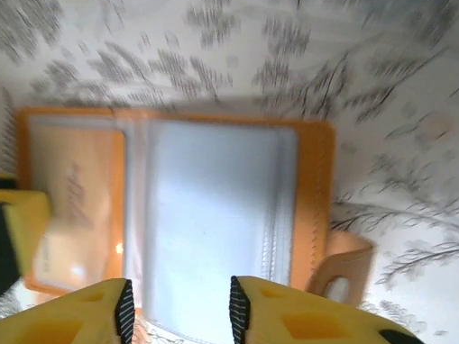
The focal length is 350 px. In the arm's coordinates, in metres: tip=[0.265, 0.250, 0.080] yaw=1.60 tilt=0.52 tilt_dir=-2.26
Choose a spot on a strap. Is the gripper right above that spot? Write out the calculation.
Strap: pixel (350, 251)
Where the gripper would land: (235, 230)
Offset right in the picture: about 0.045 m
Offset up in the picture: about -0.007 m
Picture right, in the arm's axes = (cos(yaw), sin(yaw)) = (cos(1.60), sin(1.60)) = (-0.029, 1.000)
Picture up, in the arm's axes = (-sin(yaw), cos(yaw)) = (-1.000, -0.029)
Move = offset right * picture right + offset up * picture up = 0.045 * (-0.029, 1.000) + (-0.007) * (-1.000, -0.029) = (0.006, 0.045) m
New position = tip + move = (0.265, 0.250) + (0.006, 0.045) = (0.271, 0.295) m
Distance to move = sqrt(0.006^2 + 0.045^2) = 0.045 m
Lined up (within 0.02 m)? 0.045 >= 0.02, so no
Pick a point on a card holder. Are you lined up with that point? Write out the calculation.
Card holder: pixel (222, 197)
Where the gripper would land: (235, 230)
Offset right in the picture: about -0.006 m
Offset up in the picture: about 0.013 m
Picture right, in the arm's axes = (cos(yaw), sin(yaw)) = (cos(1.60), sin(1.60)) = (-0.029, 1.000)
Picture up, in the arm's axes = (-sin(yaw), cos(yaw)) = (-1.000, -0.029)
Move = offset right * picture right + offset up * picture up = -0.006 * (-0.029, 1.000) + 0.013 * (-1.000, -0.029) = (-0.013, -0.006) m
New position = tip + move = (0.265, 0.250) + (-0.013, -0.006) = (0.252, 0.244) m
Distance to move = sqrt((-0.013)^2 + (-0.006)^2) = 0.014 m
Lined up (within 0.02 m)? 0.014 < 0.02, so yes
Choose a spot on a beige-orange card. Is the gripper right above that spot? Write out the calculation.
Beige-orange card: pixel (78, 164)
Where the gripper would land: (235, 230)
Offset right in the picture: about -0.083 m
Offset up in the picture: about 0.023 m
Picture right, in the arm's axes = (cos(yaw), sin(yaw)) = (cos(1.60), sin(1.60)) = (-0.029, 1.000)
Picture up, in the arm's axes = (-sin(yaw), cos(yaw)) = (-1.000, -0.029)
Move = offset right * picture right + offset up * picture up = -0.083 * (-0.029, 1.000) + 0.023 * (-1.000, -0.029) = (-0.021, -0.084) m
New position = tip + move = (0.265, 0.250) + (-0.021, -0.084) = (0.244, 0.166) m
Distance to move = sqrt((-0.021)^2 + (-0.084)^2) = 0.087 m
Lined up (within 0.02 m)? 0.087 >= 0.02, so no
